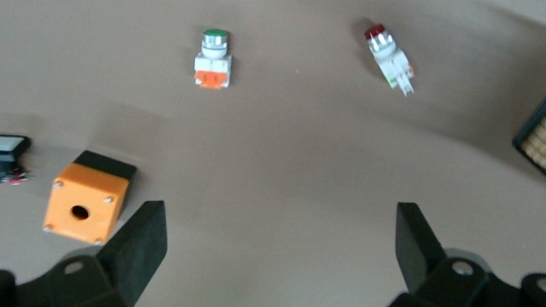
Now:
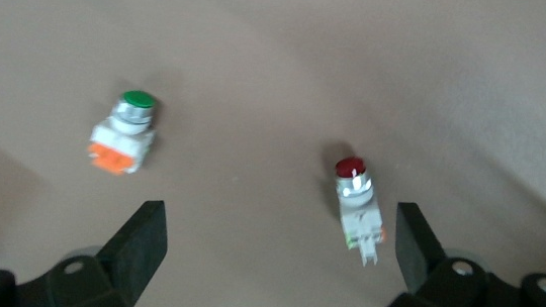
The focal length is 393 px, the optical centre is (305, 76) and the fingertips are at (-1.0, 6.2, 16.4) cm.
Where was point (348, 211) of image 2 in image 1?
[382, 60]
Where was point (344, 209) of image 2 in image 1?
[379, 60]
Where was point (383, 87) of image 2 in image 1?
out of view
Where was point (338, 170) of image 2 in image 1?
[366, 36]
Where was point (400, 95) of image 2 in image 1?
out of view
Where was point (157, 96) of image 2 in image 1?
[225, 29]
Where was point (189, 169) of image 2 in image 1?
[263, 74]
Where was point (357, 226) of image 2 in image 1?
[392, 68]
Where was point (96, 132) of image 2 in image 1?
[196, 62]
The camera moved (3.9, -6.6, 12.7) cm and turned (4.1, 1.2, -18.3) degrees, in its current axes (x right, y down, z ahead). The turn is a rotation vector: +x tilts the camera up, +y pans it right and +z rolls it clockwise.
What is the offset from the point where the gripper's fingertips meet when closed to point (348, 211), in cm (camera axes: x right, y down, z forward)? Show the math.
In image 1: (382, 60)
Lens distortion: small
Corrected for the turn = (382, 60) rotated by (-4.1, -1.2, 18.3) degrees = (370, 111)
Parallax in y = 111 − 211 = -100 px
Pixels from centre = 111 − 76 = 35 px
Depth = (focal length × move down − pixels from centre × move ahead) ÷ parallax = (393 × (-6.6) − 35 × 12.7) ÷ (-100) = (-2593.8 − 444.5) ÷ (-100) = -3038.3 ÷ (-100) = 30.4 cm
Right of the camera = (x − centre x) × depth ÷ focal length = (348 − 305) × 30.4 ÷ 393 = 3.3 cm
Down from the camera = (y − centre y) × depth ÷ focal length = (211 − 76) × 30.4 ÷ 393 = 10.4 cm
Offset = (right, down, depth) − fingertips = (3.3, 10.4, 30.4) − (-1.0, 6.2, 16.4) = (4.3, 4.2, 14.0) cm
If I closed now, would that point be between the fingertips? no
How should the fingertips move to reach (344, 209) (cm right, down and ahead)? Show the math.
In image 1: (379, 60)
Lens distortion: small
Corrected for the turn = (379, 60) rotated by (-4.1, -1.2, 18.3) degrees = (368, 110)
Parallax in y = 110 − 209 = -99 px
Pixels from centre = 110 − 76 = 34 px
Depth = (focal length × move down − pixels from centre × move ahead) ÷ parallax = (393 × (-6.6) − 34 × 12.7) ÷ (-99) = (-2593.8 − 431.8) ÷ (-99) = -3025.6 ÷ (-99) = 30.6 cm
Right of the camera = (x − centre x) × depth ÷ focal length = (344 − 305) × 30.6 ÷ 393 = 3.0 cm
Down from the camera = (y − centre y) × depth ÷ focal length = (209 − 76) × 30.6 ÷ 393 = 10.4 cm
Offset = (right, down, depth) − fingertips = (3.0, 10.4, 30.6) − (-1.0, 6.2, 16.4) = (4.0, 4.2, 14.2) cm
If I closed now, would that point be between the fingertips? no
